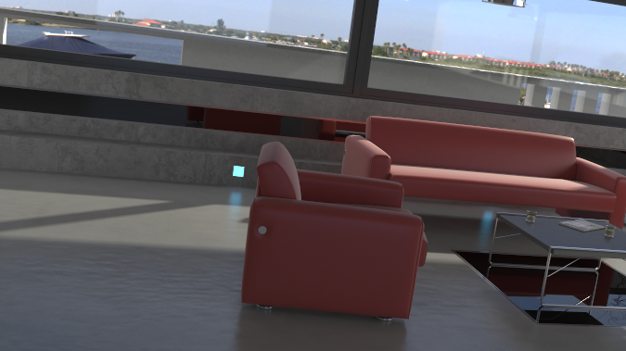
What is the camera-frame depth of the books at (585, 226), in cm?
654.2
